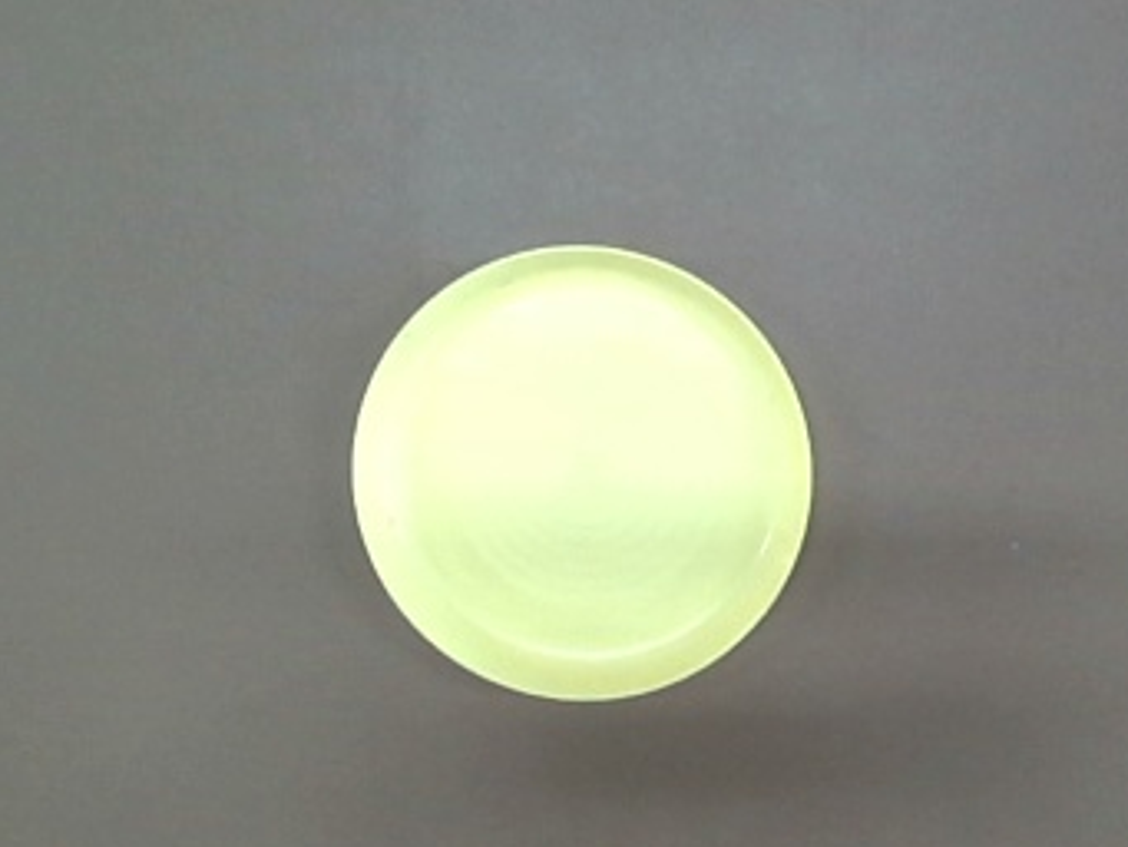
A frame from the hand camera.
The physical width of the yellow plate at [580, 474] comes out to 18.6 cm.
